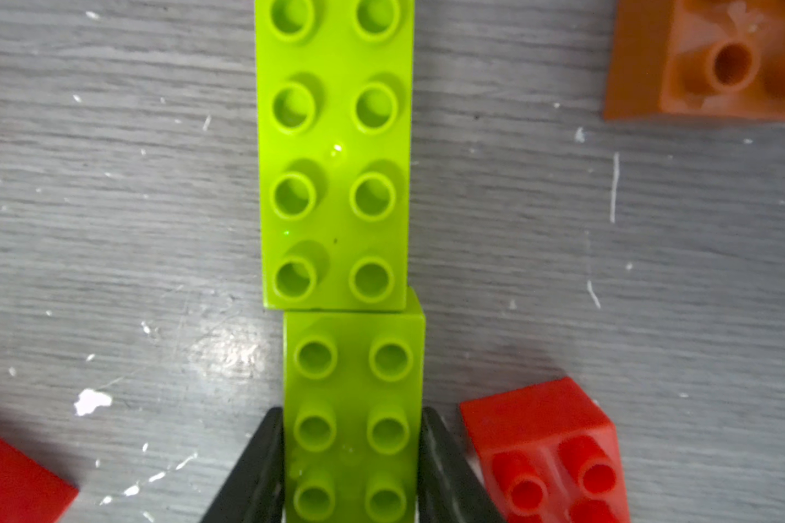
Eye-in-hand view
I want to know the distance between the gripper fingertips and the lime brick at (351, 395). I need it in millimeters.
From the end effector fingertips to the lime brick at (351, 395) it is 22 millimeters.
